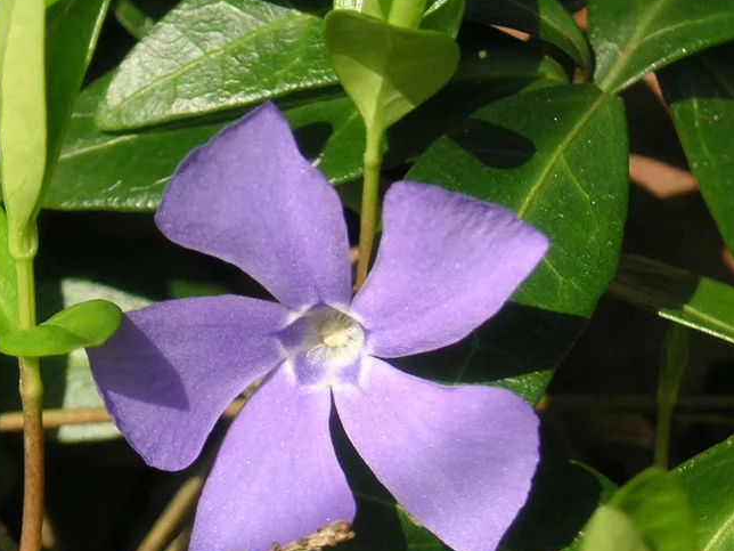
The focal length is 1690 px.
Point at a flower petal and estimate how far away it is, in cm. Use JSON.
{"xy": [262, 211], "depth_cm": 12.0}
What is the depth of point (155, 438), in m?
0.123
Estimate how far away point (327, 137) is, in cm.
14.0
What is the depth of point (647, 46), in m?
0.138
